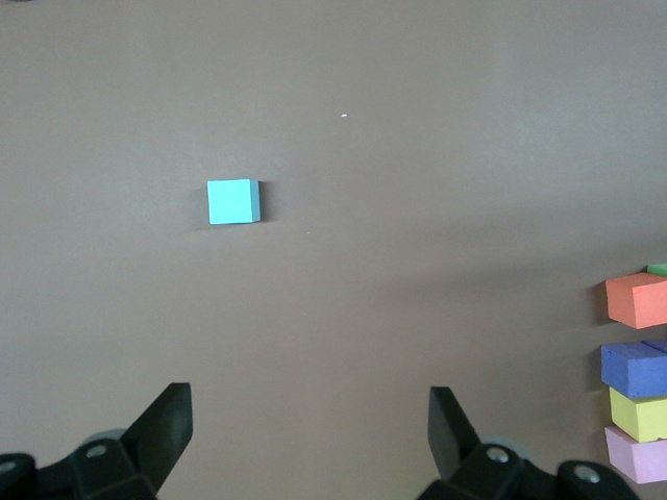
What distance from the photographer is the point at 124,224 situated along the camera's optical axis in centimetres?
61.8

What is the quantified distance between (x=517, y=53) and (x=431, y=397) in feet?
1.931

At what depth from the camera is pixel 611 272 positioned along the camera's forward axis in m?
0.620

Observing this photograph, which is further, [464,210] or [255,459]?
[255,459]

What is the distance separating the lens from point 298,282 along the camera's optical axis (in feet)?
2.055

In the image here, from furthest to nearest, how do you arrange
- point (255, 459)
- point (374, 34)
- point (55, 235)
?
point (255, 459) > point (55, 235) > point (374, 34)

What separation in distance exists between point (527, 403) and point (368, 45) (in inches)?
23.92

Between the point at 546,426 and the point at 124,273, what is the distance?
0.719 m

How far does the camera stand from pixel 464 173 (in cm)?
60.2

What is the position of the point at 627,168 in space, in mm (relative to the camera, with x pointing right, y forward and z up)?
(436, 599, 129)

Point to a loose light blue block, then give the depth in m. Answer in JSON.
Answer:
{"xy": [231, 201], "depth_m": 0.550}

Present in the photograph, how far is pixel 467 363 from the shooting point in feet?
2.098

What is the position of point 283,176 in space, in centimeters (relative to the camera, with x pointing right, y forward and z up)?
(-7.9, 60.6, 11.7)

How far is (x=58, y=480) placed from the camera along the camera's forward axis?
100 mm

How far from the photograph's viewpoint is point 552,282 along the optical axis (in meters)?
0.622

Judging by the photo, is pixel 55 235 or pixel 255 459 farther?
pixel 255 459

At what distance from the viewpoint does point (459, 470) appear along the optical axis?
0.335 feet

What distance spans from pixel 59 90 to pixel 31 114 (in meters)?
0.057
